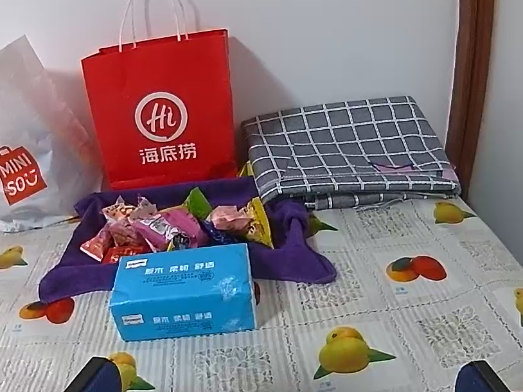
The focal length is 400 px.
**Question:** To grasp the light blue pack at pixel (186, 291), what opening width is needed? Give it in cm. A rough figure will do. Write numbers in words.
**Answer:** ten centimetres

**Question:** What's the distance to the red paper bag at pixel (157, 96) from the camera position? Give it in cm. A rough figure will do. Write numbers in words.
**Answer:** fifty-five centimetres

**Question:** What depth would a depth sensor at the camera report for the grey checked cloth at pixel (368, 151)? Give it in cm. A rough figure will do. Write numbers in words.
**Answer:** sixty-eight centimetres

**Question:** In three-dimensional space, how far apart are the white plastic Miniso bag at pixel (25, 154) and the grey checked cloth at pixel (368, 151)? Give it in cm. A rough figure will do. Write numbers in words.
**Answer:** fifty-nine centimetres

